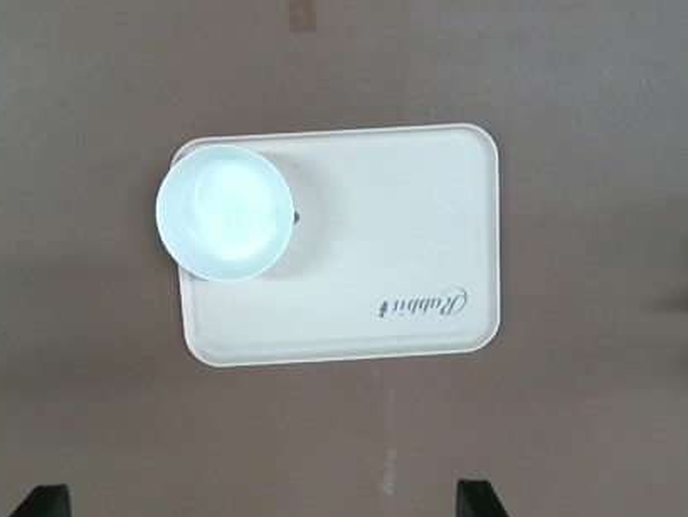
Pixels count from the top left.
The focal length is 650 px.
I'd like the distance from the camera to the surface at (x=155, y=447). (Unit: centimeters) The camera is 65.0 centimeters from the surface at (x=155, y=447).
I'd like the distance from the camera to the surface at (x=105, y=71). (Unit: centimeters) The camera is 58.4 centimeters from the surface at (x=105, y=71).
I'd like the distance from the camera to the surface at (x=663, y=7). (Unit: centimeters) The camera is 60.9 centimeters from the surface at (x=663, y=7).
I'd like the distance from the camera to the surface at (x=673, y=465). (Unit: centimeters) The camera is 69.1 centimeters from the surface at (x=673, y=465).
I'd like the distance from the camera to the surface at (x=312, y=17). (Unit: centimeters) The camera is 58.9 centimeters from the surface at (x=312, y=17).
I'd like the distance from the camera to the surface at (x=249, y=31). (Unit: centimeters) The camera is 58.7 centimeters from the surface at (x=249, y=31).
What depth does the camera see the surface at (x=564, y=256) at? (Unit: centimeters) Its depth is about 64.5 centimeters.
